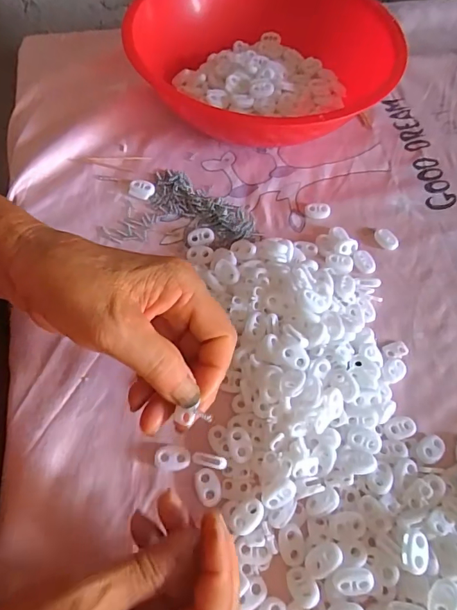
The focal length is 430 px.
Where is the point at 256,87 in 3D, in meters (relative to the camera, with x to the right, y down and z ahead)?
(0.025, -0.196, 0.390)

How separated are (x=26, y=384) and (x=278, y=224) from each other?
239 mm

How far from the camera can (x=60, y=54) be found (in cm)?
48.0

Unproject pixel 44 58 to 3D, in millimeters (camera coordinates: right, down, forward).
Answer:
(-201, -269, 475)

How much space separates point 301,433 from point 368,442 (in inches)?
1.76

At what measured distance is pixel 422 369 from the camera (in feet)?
1.066

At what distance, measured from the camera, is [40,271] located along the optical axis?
0.216 metres

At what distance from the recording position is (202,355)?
24.2cm

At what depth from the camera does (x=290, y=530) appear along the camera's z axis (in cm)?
26.0

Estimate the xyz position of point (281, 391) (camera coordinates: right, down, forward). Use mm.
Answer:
(34, 55, 279)

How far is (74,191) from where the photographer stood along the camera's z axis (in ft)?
1.266

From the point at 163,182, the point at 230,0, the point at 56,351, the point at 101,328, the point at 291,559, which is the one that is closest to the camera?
the point at 101,328

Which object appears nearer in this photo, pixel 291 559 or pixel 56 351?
pixel 291 559

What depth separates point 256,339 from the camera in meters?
0.309

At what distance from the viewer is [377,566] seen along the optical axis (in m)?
0.251

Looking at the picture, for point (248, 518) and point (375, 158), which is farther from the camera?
point (375, 158)

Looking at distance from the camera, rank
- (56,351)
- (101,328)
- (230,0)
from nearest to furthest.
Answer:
1. (101,328)
2. (56,351)
3. (230,0)

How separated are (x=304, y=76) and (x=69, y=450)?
15.56 inches

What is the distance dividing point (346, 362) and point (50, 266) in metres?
0.201

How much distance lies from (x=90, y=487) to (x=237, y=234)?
0.728 ft

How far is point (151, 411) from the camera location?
9.73 inches

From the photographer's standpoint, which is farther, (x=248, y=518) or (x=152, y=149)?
(x=152, y=149)

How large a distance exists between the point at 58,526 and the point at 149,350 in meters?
0.133
